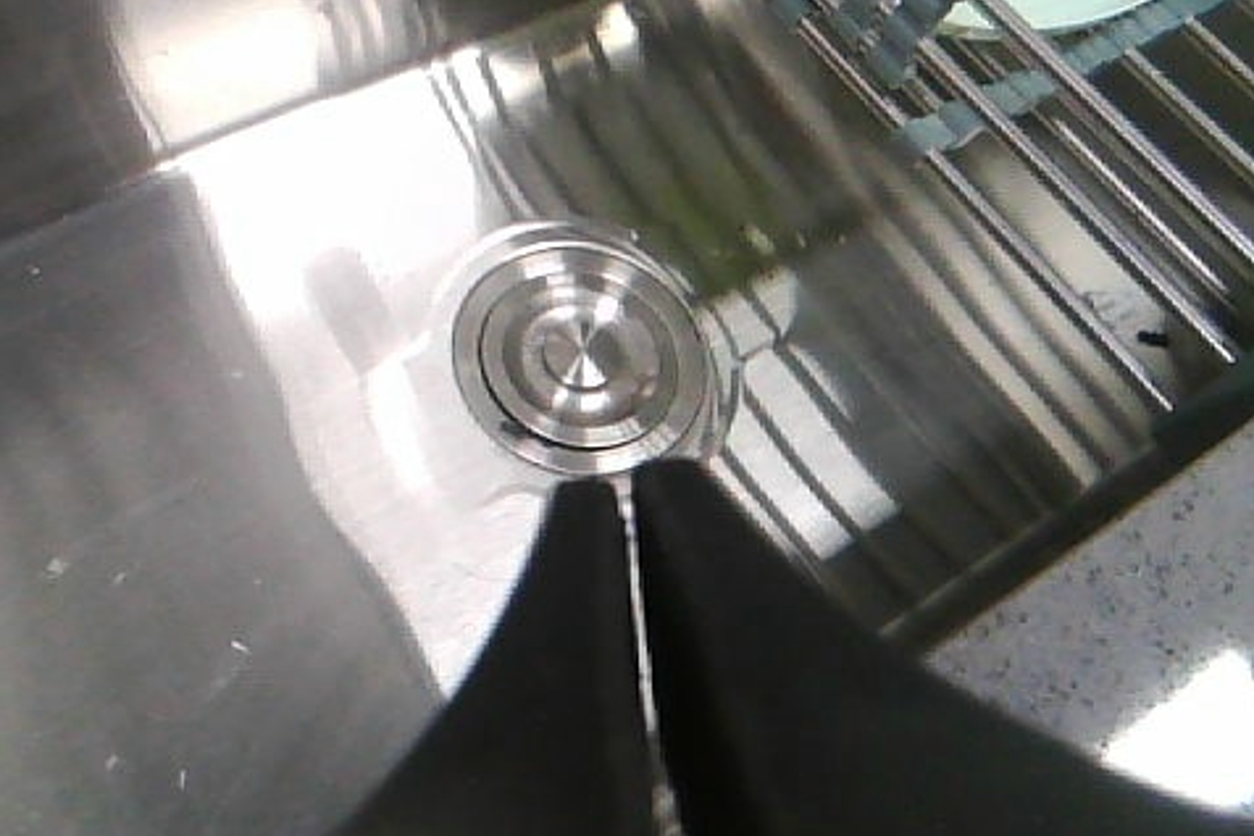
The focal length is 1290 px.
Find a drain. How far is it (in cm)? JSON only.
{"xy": [579, 348], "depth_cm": 52.8}
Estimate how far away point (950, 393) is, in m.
0.537
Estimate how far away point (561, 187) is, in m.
0.563
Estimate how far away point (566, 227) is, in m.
0.554
